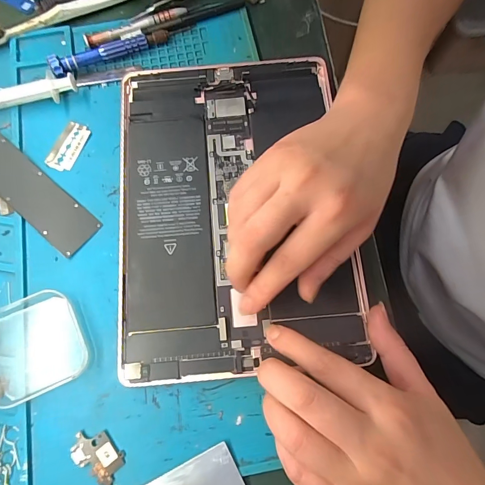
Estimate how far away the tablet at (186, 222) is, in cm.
26.7
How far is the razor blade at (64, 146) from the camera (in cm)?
28.2
